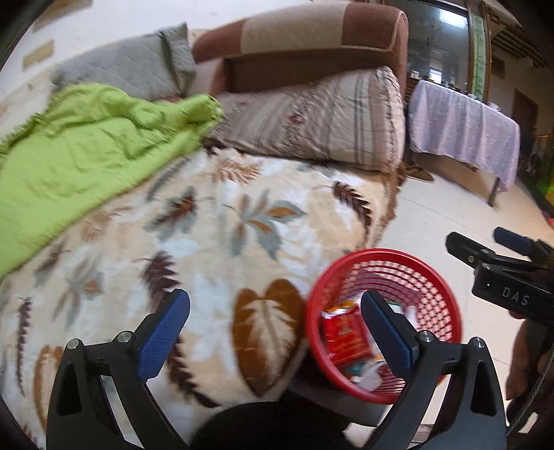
(1) Please identify which of pixel (233, 287) and pixel (369, 212) is nearest the camera.
Solution: It looks like pixel (233, 287) is nearer.
(2) Please identify which of pixel (199, 285) and pixel (404, 158) is nearest the camera.
Solution: It looks like pixel (199, 285) is nearer.
(3) Please identify which of pixel (355, 249) and pixel (169, 96) is nearest the camera.
Solution: It looks like pixel (355, 249) is nearer.
